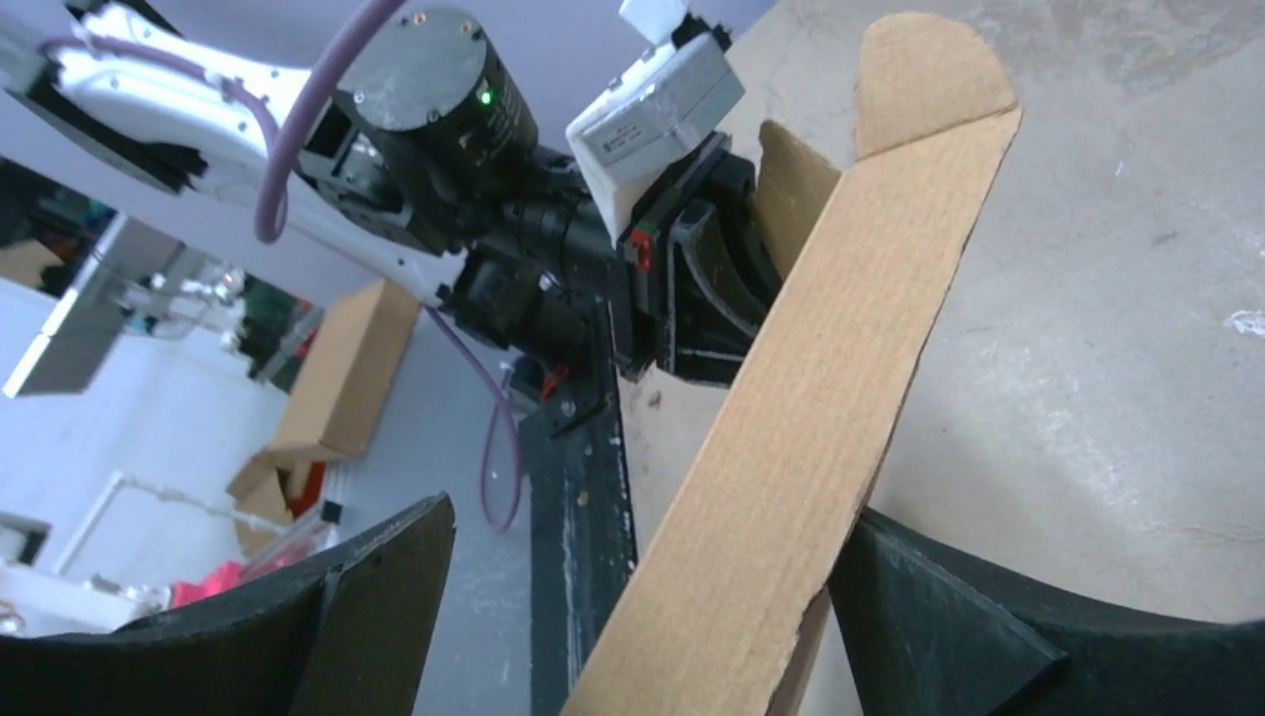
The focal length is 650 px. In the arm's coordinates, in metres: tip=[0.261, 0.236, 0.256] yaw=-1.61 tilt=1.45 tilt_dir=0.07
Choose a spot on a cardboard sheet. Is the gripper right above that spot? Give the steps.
Cardboard sheet: at (713, 618)
Going straight down, the gripper lands at: (991, 639)
Gap right in the image ≈ 0.024 m (measured parallel to the ground, though from here the point appears left of the landing spot)
Gap up in the image ≈ -0.035 m (measured parallel to the ground, though from here the point appears above the landing spot)
Image right, in the arm's axes = (cos(yaw), sin(yaw)) = (cos(-1.61), sin(-1.61)) = (-0.039, -0.999)
Image up, in the arm's axes = (-sin(yaw), cos(yaw)) = (0.999, -0.039)
Move = gap right × image right + gap up × image up = 0.024 × (-0.039, -0.999) + (-0.035) × (0.999, -0.039) = (-0.036, -0.023) m
New position = tip + move = (0.261, 0.236) + (-0.036, -0.023) = (0.225, 0.213) m
Distance to move = √((-0.036)² + (-0.023)²) = 0.043 m
Lined up (within 0.02 m)? 0.043 ≥ 0.02, so no
